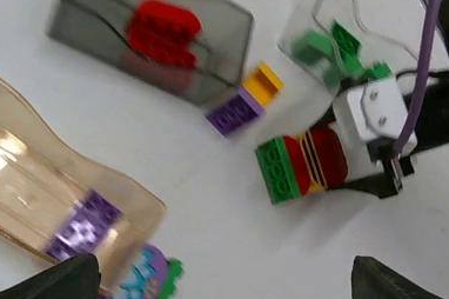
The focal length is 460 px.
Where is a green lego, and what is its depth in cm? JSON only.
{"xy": [273, 155], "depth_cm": 45.8}
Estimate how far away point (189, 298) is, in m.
0.416
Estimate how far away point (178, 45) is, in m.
0.436
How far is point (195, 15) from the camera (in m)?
0.424
